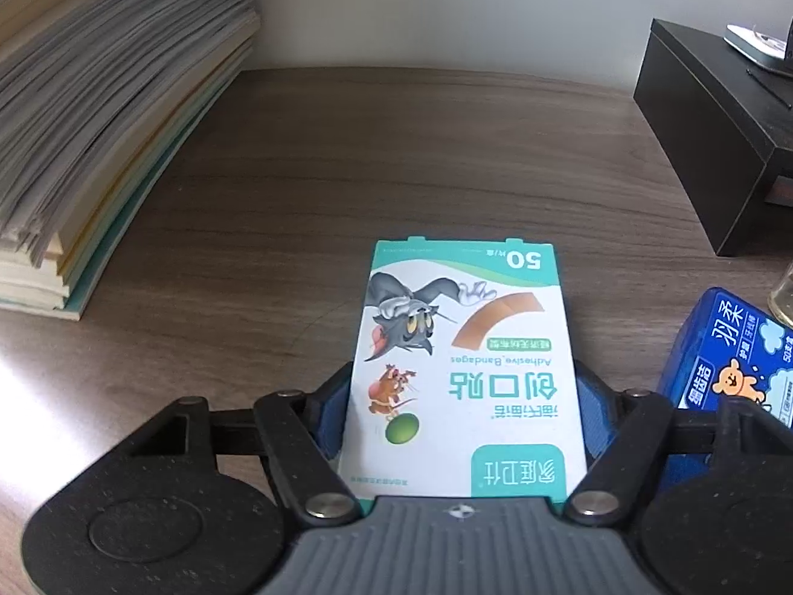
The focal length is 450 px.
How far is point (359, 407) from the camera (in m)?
0.120
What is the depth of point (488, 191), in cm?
24.8
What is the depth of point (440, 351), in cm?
13.3
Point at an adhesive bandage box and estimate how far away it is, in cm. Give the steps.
Location: (464, 388)
Endpoints: (353, 372), (573, 368)
Apparent size = sqrt((573 - 353)^2 + (372 - 368)^2) = 220 px
True size ≈ 6.6 cm
Depth = focal length * true size / apparent size = 450 * 6.6 / 220 = 13.5 cm
